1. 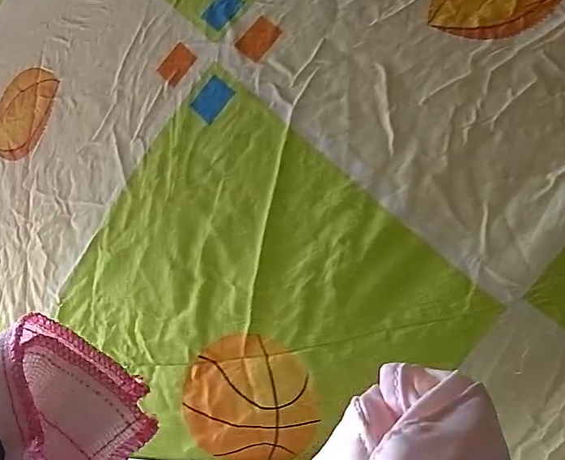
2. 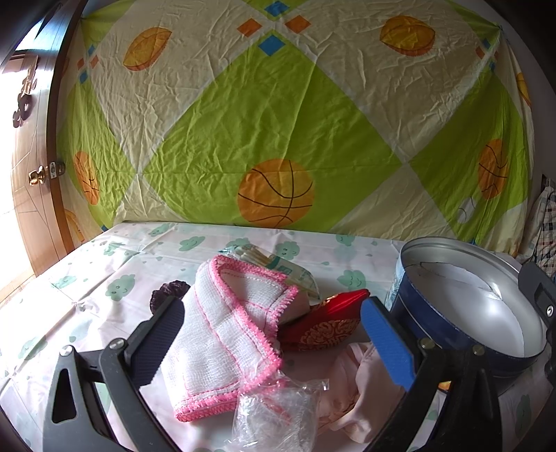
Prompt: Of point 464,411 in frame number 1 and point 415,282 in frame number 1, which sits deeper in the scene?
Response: Point 415,282 in frame number 1.

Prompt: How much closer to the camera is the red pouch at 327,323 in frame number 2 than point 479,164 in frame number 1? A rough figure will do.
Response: 9 in.

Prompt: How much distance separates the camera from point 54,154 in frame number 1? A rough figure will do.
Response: ~22 in.

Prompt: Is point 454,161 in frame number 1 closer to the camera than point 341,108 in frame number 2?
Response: No.

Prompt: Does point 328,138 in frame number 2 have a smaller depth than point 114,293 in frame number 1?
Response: Yes.

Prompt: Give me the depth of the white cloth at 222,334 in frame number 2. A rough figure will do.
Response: ~6 in.

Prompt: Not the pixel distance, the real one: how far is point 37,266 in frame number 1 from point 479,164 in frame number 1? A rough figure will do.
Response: ~20 in.

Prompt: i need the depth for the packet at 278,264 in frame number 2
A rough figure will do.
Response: ~10 in.

